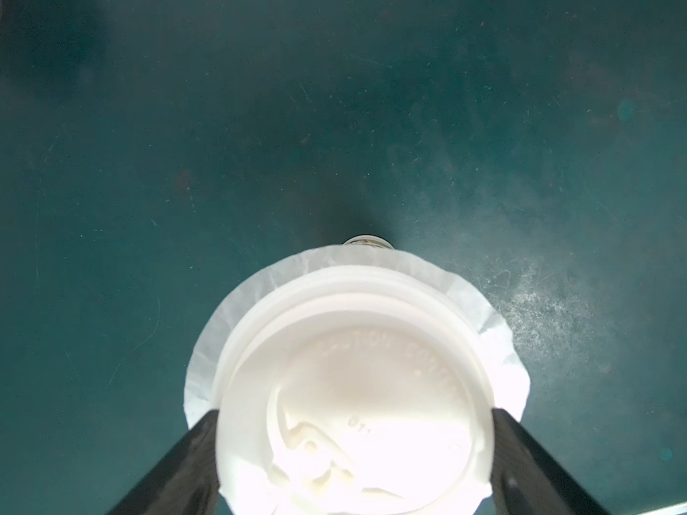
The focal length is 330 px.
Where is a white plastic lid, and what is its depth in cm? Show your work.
Pixel: (354, 387)
Endpoints: (219, 407), (491, 407)
Size in the image = 491 - 219 = 272 px
Actual size ≈ 7.5 cm
Depth = focal length · actual size / size in the image = 330 · 7.5 / 272 = 9.1 cm
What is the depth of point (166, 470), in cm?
7.3
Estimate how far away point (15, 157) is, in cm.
27.1
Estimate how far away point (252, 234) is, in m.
0.272
